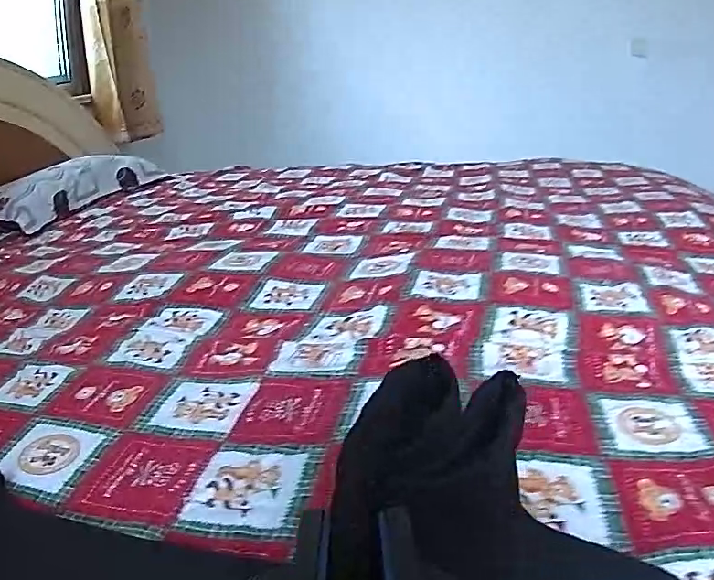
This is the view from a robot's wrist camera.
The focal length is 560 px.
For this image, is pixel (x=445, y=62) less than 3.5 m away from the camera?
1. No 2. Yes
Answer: 2
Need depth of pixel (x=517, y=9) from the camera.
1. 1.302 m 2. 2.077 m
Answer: 2
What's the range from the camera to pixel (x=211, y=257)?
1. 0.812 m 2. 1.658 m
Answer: 1
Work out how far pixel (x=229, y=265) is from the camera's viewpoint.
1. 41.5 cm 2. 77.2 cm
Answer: 2
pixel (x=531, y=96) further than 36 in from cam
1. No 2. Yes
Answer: 2
